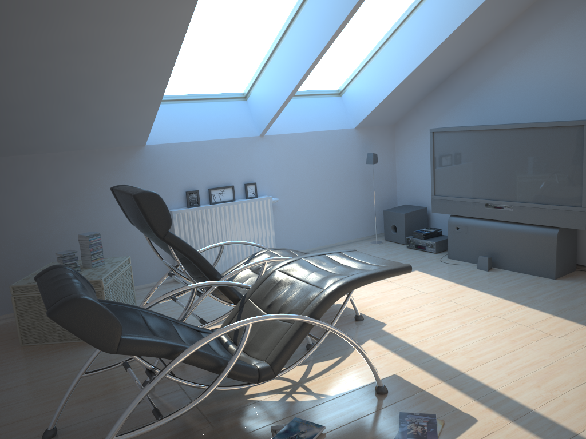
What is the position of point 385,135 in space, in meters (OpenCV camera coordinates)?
(1.26, -1.14, 6.88)

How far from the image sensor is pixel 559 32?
4.80 m

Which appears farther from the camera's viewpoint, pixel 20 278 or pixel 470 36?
pixel 470 36

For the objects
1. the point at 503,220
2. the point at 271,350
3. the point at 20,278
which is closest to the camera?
the point at 271,350

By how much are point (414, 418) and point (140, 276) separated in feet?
11.7

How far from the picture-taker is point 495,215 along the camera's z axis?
16.9 feet

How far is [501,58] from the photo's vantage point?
538cm

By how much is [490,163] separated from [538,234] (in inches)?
33.3

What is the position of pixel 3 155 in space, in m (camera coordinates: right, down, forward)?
(-2.63, -0.58, 4.60)

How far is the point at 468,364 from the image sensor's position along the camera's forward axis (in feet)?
10.6

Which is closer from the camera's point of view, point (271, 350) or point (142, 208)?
point (271, 350)

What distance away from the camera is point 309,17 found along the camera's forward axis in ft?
15.4

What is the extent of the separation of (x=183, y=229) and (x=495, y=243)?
326cm

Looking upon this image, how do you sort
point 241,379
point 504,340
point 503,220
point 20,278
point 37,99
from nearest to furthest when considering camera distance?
point 241,379 < point 504,340 < point 37,99 < point 20,278 < point 503,220

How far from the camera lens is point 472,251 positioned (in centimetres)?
541

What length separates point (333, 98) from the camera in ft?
21.8

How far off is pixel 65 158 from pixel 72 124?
548 millimetres

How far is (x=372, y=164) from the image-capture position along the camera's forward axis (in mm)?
6477

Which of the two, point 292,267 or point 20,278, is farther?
point 20,278

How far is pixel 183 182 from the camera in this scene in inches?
217

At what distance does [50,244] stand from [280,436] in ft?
11.0

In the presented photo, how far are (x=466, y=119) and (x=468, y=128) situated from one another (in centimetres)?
70

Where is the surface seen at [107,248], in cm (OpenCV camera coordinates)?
(-190, 29, 518)
